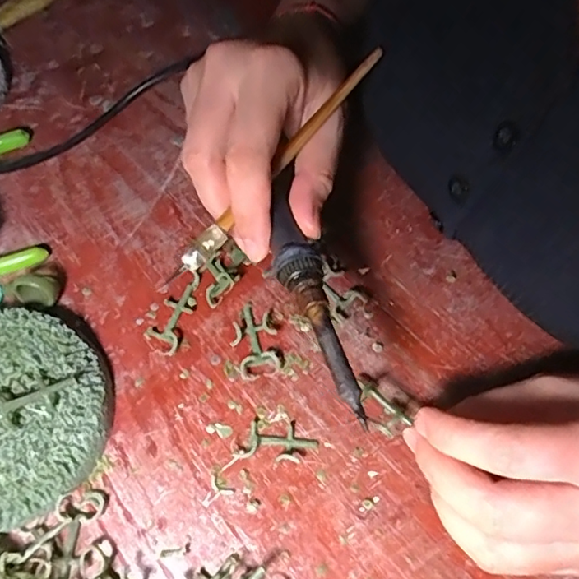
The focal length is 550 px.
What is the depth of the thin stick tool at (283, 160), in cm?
26.2
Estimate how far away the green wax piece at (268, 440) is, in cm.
27.6
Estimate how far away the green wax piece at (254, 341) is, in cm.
29.6
